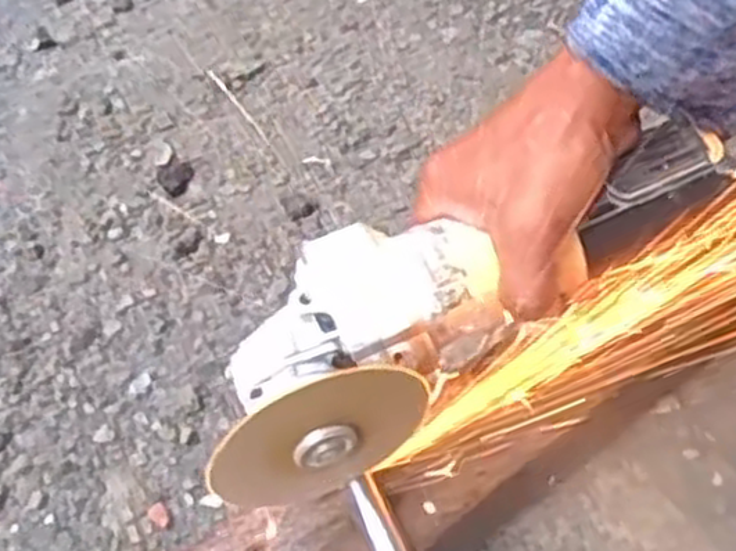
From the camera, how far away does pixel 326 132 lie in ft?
2.596

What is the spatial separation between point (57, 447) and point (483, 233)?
1.020 ft

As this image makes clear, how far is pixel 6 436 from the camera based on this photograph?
620 millimetres

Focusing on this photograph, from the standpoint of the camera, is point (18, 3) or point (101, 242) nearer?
point (101, 242)

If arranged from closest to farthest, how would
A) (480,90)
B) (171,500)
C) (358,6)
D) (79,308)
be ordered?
(171,500)
(79,308)
(480,90)
(358,6)

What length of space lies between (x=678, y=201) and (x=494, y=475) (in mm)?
165

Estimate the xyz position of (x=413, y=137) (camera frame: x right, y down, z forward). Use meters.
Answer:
(0.036, -0.107, 0.772)

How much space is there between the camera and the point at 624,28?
418 mm

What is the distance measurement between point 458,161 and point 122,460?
28.6cm

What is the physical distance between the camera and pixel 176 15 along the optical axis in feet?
2.938

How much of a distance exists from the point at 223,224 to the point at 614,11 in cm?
38.0

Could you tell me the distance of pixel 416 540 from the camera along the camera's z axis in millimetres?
494

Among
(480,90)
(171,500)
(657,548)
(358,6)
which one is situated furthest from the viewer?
(358,6)

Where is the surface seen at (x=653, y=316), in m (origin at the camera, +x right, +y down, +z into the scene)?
(0.143, 0.020, 0.494)

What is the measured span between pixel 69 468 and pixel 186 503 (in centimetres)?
7.6

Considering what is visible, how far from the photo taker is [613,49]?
41.9 cm

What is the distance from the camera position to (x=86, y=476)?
59.7 centimetres

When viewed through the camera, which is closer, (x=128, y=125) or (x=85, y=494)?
(x=85, y=494)

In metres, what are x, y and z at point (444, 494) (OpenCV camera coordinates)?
(0.038, 0.111, 0.501)

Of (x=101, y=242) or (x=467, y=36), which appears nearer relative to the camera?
(x=101, y=242)

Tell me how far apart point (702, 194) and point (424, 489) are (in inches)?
7.82

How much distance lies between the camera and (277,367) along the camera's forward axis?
445mm

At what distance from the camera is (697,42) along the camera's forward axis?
1.376 ft
